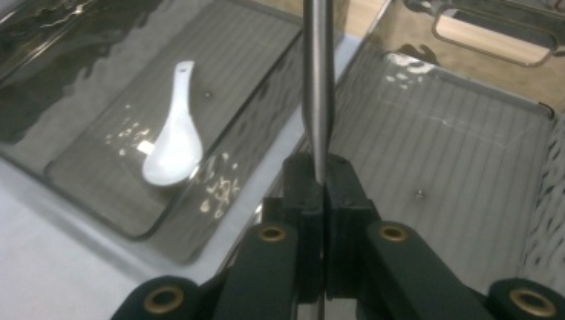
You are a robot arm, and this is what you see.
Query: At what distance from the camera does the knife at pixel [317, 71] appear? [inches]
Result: 3.6
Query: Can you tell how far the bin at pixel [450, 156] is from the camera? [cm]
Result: 25.6
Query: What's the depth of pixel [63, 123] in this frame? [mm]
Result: 262
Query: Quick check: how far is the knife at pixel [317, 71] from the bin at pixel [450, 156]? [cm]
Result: 20.5
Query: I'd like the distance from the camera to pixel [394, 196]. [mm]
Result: 242
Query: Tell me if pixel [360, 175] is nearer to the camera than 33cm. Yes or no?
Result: Yes
